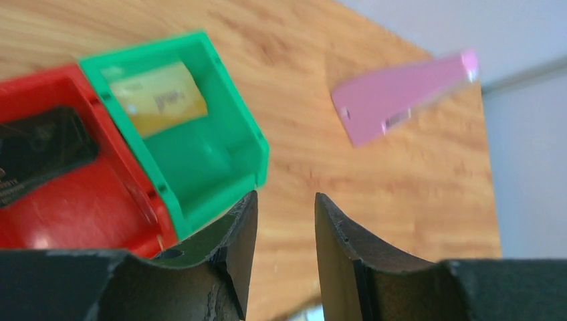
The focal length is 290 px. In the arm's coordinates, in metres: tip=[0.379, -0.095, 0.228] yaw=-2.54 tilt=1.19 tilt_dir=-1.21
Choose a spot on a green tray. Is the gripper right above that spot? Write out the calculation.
Green tray: at (203, 160)
Where the gripper would land: (198, 213)
Offset right in the image ≈ 0.011 m
Offset up in the image ≈ 0.068 m
Image right, in the arm's axes = (cos(yaw), sin(yaw)) = (cos(-2.54), sin(-2.54)) = (-0.824, -0.566)
Image up, in the arm's axes = (-sin(yaw), cos(yaw)) = (0.566, -0.824)
Move = offset right · image right + offset up · image up = 0.011 · (-0.824, -0.566) + 0.068 · (0.566, -0.824) = (0.029, -0.062) m
Target = tip + move = (0.379, -0.095) + (0.029, -0.062) = (0.408, -0.157) m
Distance to move = √(0.029² + (-0.062)²) = 0.068 m
Lined up (within 0.02 m)? 0.068 ≥ 0.02, so no
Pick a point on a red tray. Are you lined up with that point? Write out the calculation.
Red tray: at (97, 208)
Where the gripper would land: (198, 213)
Offset right in the image ≈ -0.090 m
Offset up in the image ≈ 0.003 m
Image right, in the arm's axes = (cos(yaw), sin(yaw)) = (cos(-2.54), sin(-2.54)) = (-0.824, -0.566)
Image up, in the arm's axes = (-sin(yaw), cos(yaw)) = (0.566, -0.824)
Move = offset right · image right + offset up · image up = -0.090 · (-0.824, -0.566) + 0.003 · (0.566, -0.824) = (0.076, 0.048) m
Target = tip + move = (0.379, -0.095) + (0.076, 0.048) = (0.455, -0.047) m
Distance to move = √(0.076² + 0.048²) = 0.090 m
Lined up (within 0.02 m)? 0.090 ≥ 0.02, so no
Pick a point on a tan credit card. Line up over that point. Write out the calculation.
Tan credit card: at (158, 95)
Where the gripper would land: (198, 213)
Offset right in the image ≈ -0.050 m
Offset up in the image ≈ 0.122 m
Image right, in the arm's axes = (cos(yaw), sin(yaw)) = (cos(-2.54), sin(-2.54)) = (-0.824, -0.566)
Image up, in the arm's axes = (-sin(yaw), cos(yaw)) = (0.566, -0.824)
Move = offset right · image right + offset up · image up = -0.050 · (-0.824, -0.566) + 0.122 · (0.566, -0.824) = (0.110, -0.072) m
Target = tip + move = (0.379, -0.095) + (0.110, -0.072) = (0.489, -0.167) m
Distance to move = √(0.110² + (-0.072)²) = 0.131 m
Lined up already (within 0.02 m)? 0.131 ≥ 0.02, so no
